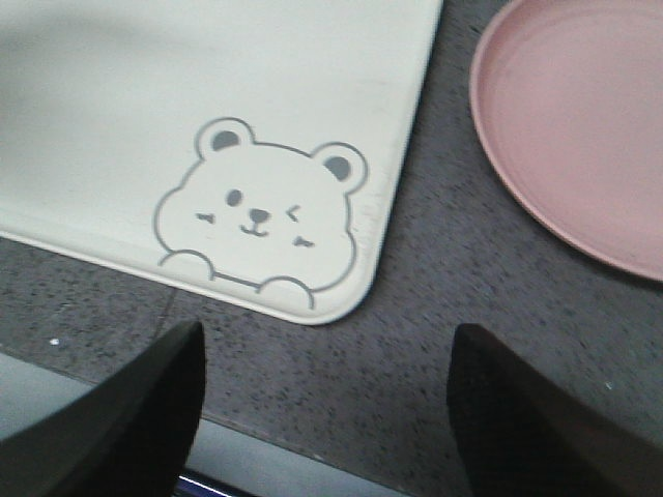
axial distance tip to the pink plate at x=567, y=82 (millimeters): 224
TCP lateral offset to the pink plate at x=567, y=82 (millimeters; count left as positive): -146
